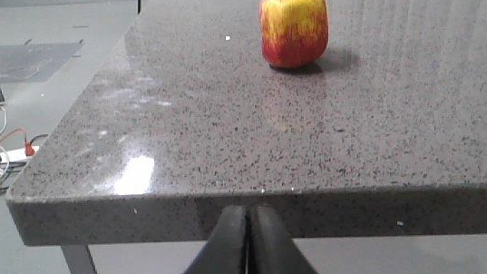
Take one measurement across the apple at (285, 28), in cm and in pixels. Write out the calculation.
Real span ≈ 6.0 cm
Opposite edges: (261, 31), (327, 25)
Span in pixels = √((327 − 261)² + (31 − 25)²) = 66 px
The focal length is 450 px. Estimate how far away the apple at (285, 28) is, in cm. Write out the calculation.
Depth = focal length × real span / span in pixels = 450 × 6.0 / 66 = 40.9 cm
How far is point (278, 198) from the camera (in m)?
0.270
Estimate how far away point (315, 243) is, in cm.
28.8
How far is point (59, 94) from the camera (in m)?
2.389
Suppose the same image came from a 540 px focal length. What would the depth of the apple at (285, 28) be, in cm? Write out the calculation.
Depth = focal length × real span / span in pixels = 540 × 6.0 / 66 = 49.1 cm
